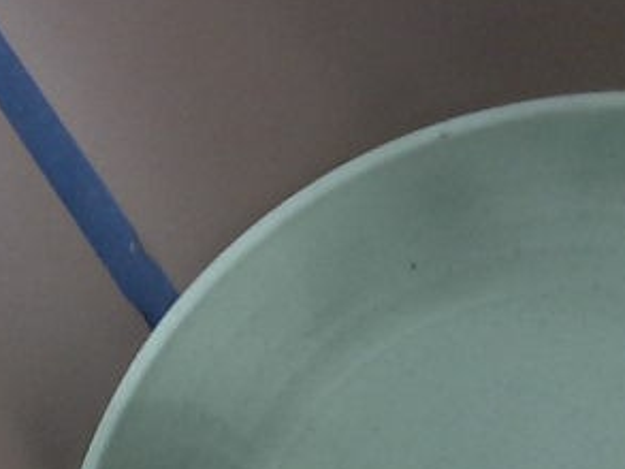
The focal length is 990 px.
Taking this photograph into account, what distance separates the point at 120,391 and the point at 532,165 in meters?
0.09

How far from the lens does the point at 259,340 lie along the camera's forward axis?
18.8 centimetres

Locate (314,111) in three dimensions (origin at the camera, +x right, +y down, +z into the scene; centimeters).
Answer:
(0.0, -2.6, 21.3)

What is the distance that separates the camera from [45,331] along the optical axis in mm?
207

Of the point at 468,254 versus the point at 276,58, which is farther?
the point at 276,58

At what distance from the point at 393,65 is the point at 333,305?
0.06 metres

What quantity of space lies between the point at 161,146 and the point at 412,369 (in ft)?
0.24

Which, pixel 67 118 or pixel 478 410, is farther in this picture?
pixel 67 118

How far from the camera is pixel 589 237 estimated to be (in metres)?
0.20

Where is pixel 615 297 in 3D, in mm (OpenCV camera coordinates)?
(57, 12, 195)

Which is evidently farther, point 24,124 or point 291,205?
point 24,124

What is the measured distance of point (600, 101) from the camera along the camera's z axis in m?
0.18

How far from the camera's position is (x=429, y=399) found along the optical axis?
0.19 meters

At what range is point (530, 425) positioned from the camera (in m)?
0.19

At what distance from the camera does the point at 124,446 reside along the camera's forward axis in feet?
0.58

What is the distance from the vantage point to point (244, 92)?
0.22 meters

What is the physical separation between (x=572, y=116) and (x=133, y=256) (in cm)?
9.1

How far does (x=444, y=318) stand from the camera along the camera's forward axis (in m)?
0.20

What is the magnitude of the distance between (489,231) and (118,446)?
0.08 meters

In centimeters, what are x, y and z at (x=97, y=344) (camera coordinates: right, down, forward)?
(-4.6, 2.3, 20.6)

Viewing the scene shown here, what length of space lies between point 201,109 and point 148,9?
2.7cm
